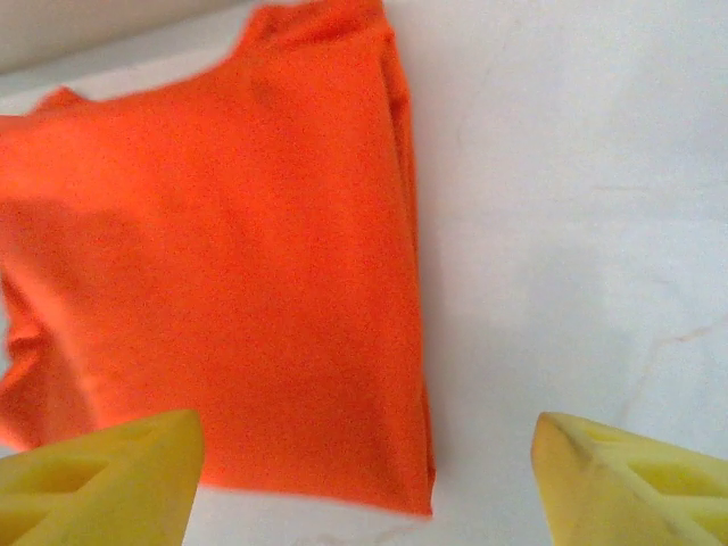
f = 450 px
The camera's distance to the point at 643,258 comes out to 150 millimetres.
The point at 607,396 is at a depth of 154 millimetres.
The camera depth at the point at 711,370 is 143 millimetres.
The straight-line distance between the point at 458,147 and the point at 389,346 is 82 millimetres.
The real-world distance between the point at 643,258 and the point at 711,370 is approximately 41 millimetres.
The point at 389,346 appears at a camera distance of 163 millimetres.
The point at 339,157 and the point at 607,396 are 125 millimetres apart.
The z-distance from the camera to the point at 339,157 is 157 millimetres.
